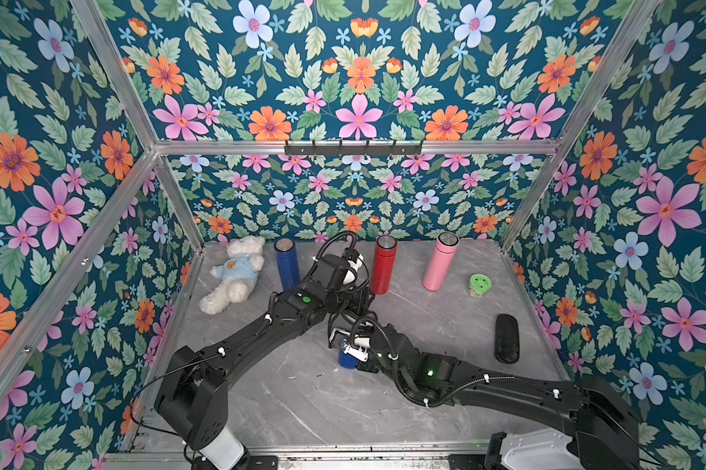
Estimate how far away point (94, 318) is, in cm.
76.2
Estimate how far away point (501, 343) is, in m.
0.937
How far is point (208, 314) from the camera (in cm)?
100.1
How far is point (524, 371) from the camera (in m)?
0.918
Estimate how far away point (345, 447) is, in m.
0.811
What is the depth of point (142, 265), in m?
0.943
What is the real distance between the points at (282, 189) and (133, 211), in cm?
44.3
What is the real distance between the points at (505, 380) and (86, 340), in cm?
87.2
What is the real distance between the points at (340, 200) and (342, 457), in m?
0.783
